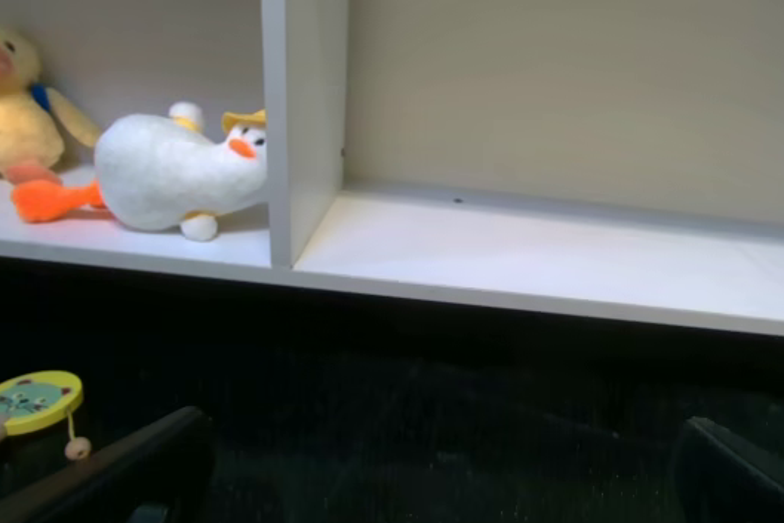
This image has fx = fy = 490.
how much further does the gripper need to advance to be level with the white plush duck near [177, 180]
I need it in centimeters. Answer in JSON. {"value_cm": 21.8}
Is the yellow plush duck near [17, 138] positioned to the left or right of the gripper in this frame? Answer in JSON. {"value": "left"}
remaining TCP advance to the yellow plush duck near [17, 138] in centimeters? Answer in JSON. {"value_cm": 27.3}
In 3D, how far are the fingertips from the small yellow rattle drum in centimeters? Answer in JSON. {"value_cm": 30.7}
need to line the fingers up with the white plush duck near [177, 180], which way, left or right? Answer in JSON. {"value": "left"}
